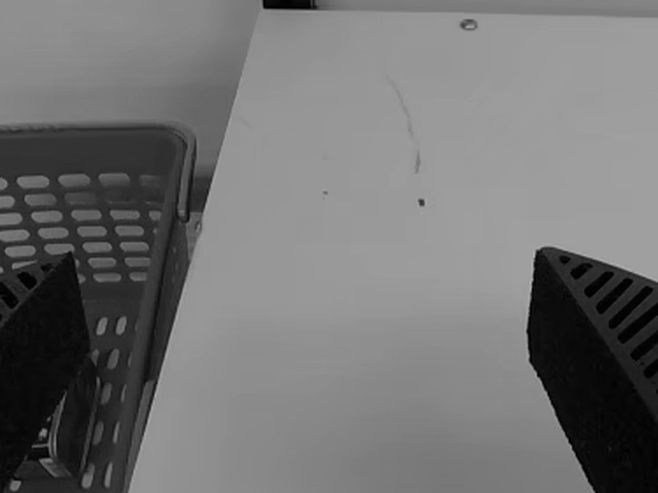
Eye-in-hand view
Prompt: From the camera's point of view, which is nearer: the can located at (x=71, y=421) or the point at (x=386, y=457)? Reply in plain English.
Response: The can located at (x=71, y=421) and the point at (x=386, y=457) differ in depth, and the closer of them is the point at (x=386, y=457).

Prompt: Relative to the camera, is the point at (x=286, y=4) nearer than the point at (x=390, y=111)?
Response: no

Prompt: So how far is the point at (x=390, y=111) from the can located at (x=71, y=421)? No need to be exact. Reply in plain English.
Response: Measured point to point, the point at (x=390, y=111) and the can located at (x=71, y=421) are 34 centimeters apart.

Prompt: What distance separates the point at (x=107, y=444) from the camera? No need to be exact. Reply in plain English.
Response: The distance from the camera to the point at (x=107, y=444) is 56 centimeters.

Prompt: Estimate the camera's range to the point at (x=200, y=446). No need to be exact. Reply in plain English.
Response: Relative to the camera, the point at (x=200, y=446) sits at a depth of 31 centimeters.

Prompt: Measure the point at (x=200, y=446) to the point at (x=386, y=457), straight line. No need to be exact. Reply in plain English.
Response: A straight line from the point at (x=200, y=446) to the point at (x=386, y=457) would be 8 centimeters long.

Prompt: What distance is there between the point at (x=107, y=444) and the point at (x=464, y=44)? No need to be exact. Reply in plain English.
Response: From the point at (x=107, y=444) to the point at (x=464, y=44) it is 43 centimeters.

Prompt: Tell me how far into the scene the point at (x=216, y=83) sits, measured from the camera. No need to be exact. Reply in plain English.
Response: The camera depth at the point at (x=216, y=83) is 68 centimeters.

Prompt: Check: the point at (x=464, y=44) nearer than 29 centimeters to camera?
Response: no

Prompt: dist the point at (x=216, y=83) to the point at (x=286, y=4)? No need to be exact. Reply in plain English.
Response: The point at (x=216, y=83) and the point at (x=286, y=4) sit about 14 centimeters from each other.

